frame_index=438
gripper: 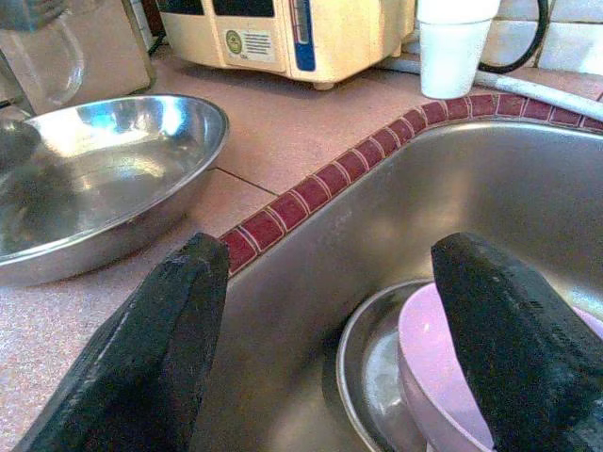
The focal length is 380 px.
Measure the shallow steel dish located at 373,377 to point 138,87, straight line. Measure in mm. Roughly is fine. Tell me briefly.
Around 318 mm.
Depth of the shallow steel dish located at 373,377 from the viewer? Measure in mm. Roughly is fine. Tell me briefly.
Approximately 267 mm.
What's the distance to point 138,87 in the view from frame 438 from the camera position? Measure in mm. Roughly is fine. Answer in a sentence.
It's roughly 345 mm from the lens.
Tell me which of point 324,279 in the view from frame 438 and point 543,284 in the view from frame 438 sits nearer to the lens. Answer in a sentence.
It looks like point 543,284 in the view from frame 438 is nearer.
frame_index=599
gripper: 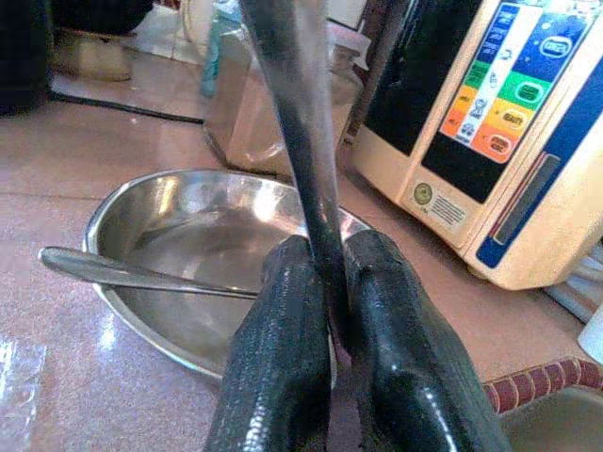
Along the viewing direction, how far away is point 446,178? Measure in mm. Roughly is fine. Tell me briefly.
305 mm or so.
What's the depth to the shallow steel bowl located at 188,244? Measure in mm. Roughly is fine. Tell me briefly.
Depth: 226 mm.
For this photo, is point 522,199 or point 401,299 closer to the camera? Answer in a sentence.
I'd say point 401,299.
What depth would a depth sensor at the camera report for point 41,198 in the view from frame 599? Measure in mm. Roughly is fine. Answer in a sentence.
It's about 229 mm away.
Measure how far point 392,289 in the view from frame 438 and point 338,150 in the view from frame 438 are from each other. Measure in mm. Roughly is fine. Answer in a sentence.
That's roughly 125 mm.
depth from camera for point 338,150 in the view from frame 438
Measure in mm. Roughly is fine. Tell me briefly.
Depth: 245 mm.
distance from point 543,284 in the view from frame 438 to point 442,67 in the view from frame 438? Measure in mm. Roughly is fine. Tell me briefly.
Just about 242 mm.
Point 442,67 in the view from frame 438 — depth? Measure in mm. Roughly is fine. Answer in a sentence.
The camera is 271 mm from point 442,67 in the view from frame 438.
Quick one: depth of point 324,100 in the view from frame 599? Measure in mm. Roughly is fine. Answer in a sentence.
Point 324,100 in the view from frame 599 sits about 56 mm away.
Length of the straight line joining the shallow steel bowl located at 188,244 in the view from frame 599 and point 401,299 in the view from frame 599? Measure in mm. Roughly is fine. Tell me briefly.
Roughly 182 mm.
